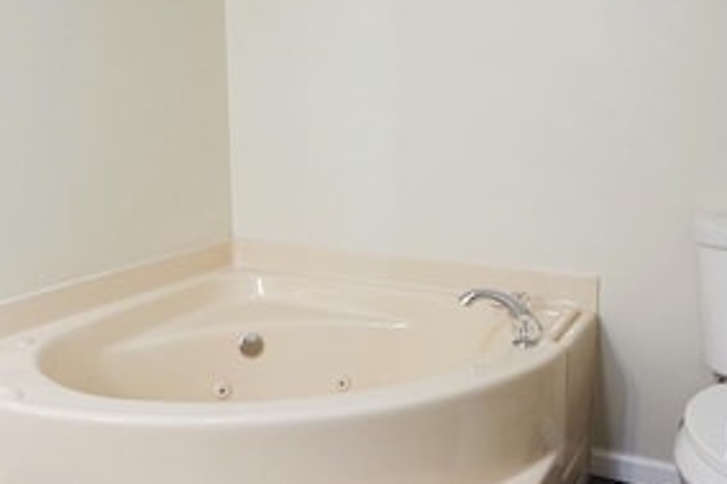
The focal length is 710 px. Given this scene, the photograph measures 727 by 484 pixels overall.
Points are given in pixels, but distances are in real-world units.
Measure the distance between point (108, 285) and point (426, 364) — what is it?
40.6 inches

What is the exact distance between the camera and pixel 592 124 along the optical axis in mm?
2088

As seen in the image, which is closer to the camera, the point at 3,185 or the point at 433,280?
the point at 3,185

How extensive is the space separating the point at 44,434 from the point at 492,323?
4.21 feet

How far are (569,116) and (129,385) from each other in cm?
151

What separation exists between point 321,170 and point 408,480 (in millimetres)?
1235

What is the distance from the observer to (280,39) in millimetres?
2456

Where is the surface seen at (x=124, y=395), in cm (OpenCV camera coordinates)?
(-71, 45, 206)

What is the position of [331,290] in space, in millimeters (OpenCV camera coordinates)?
(-125, 161, 2470)

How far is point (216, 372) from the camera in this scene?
230cm

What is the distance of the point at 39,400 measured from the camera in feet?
4.98

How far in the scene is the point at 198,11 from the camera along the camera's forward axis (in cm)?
239

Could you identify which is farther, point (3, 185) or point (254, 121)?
point (254, 121)

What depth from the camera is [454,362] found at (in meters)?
2.25

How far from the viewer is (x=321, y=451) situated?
4.82 ft

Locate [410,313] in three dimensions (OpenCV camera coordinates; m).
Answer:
(0.14, 0.22, 2.33)

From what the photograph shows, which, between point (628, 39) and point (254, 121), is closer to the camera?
point (628, 39)

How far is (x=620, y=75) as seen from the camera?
2032mm

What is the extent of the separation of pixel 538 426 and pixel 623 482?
0.65m

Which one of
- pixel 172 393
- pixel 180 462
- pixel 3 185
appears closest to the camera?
pixel 180 462

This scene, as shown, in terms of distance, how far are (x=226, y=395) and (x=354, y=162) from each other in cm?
88

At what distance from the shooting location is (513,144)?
219 cm

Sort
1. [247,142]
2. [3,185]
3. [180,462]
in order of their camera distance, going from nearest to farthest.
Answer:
1. [180,462]
2. [3,185]
3. [247,142]
